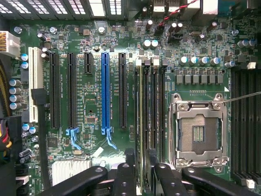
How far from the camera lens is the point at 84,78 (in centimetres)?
19.8

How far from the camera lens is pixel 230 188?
79 mm

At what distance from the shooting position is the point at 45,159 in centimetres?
19.3

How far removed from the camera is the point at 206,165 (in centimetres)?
20.1

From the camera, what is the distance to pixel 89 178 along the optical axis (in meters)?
0.086

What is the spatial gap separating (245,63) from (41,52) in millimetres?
242

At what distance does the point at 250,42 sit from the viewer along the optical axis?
199 millimetres

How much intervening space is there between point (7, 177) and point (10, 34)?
6.00 inches

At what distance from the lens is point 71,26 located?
0.196 m

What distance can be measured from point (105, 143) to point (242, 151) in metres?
0.176

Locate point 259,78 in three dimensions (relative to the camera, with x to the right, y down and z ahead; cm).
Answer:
(16.7, -2.8, 20.5)

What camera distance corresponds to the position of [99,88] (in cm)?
19.9

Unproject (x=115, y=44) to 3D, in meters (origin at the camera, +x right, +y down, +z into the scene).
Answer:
(-0.018, -0.069, 0.199)

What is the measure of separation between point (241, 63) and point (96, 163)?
0.701 feet
